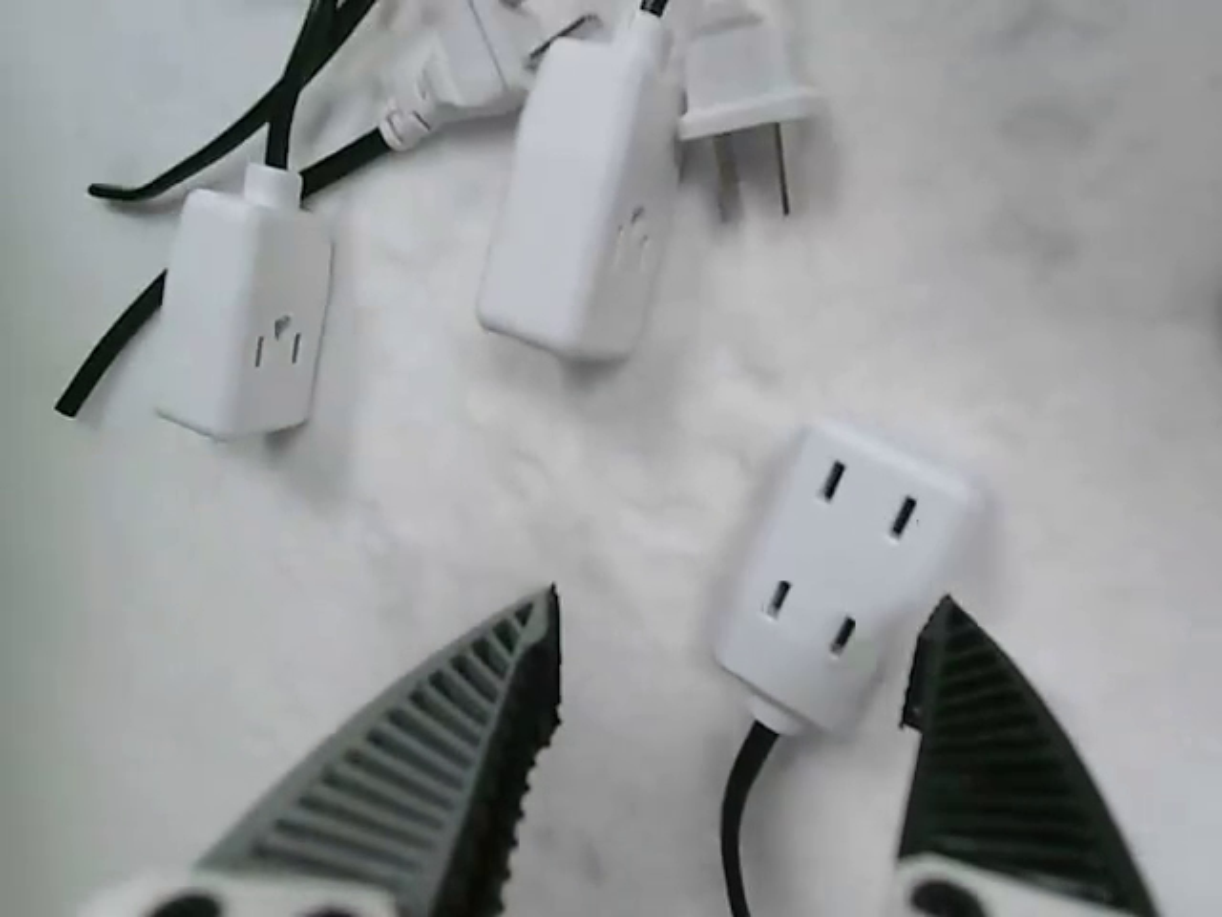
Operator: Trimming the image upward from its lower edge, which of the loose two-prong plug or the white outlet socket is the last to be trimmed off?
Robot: The loose two-prong plug
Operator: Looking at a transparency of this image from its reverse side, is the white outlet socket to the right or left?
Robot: Left
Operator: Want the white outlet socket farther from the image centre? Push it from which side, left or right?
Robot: Left
